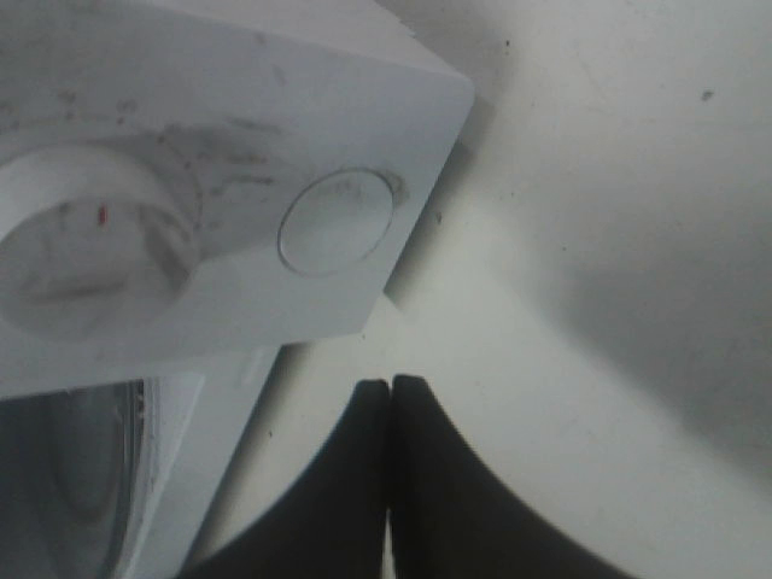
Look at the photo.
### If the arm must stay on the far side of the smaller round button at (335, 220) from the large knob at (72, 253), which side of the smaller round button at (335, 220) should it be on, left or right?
right

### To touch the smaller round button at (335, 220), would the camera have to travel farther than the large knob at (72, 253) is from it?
yes

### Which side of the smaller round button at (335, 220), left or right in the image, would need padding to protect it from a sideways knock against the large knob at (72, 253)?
left

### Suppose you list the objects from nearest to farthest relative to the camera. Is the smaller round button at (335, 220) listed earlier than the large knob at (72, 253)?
no

